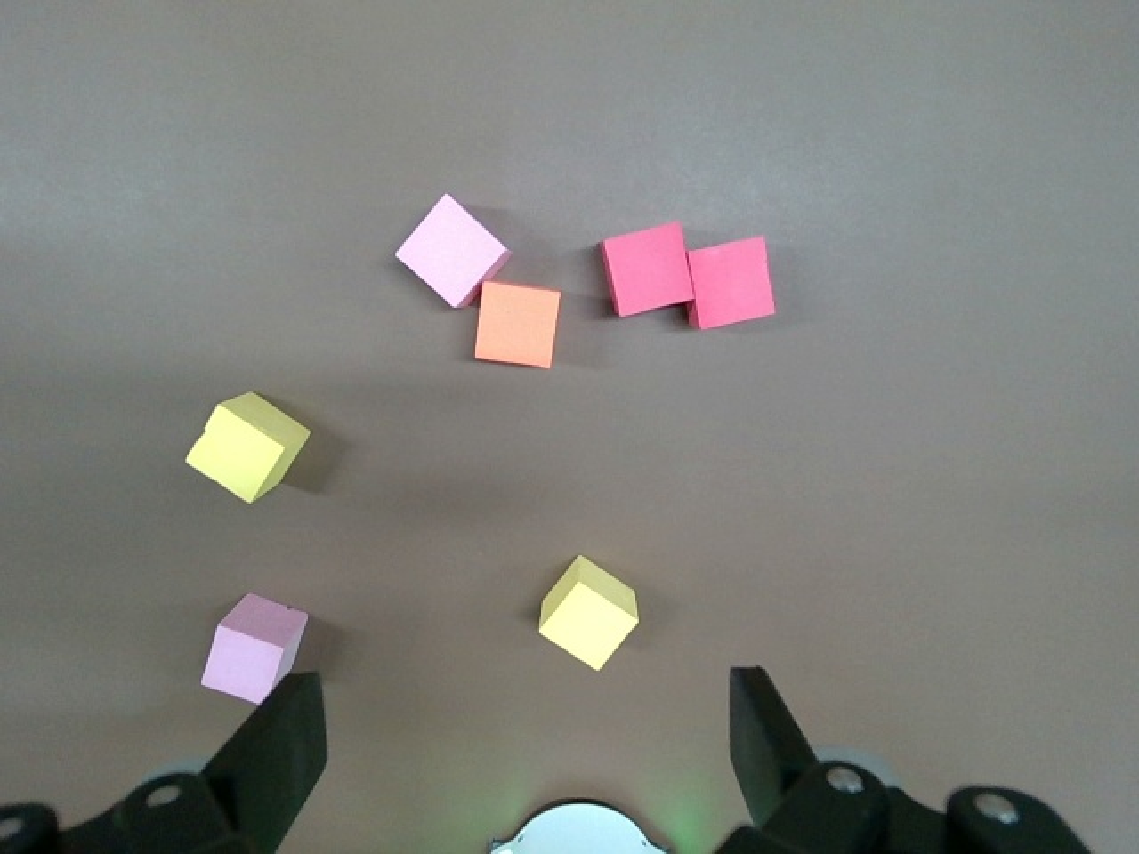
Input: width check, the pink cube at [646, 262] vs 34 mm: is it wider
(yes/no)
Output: Yes.
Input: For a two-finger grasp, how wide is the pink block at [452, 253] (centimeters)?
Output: It measures about 6.1 cm.
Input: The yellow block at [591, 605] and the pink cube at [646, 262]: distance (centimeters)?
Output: Roughly 28.5 cm in a straight line.
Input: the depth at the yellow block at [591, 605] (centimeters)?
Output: I'd estimate 58.2 cm.
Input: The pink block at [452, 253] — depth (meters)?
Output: Its depth is about 0.512 m.
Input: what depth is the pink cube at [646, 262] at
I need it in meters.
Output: Estimated at 0.514 m.
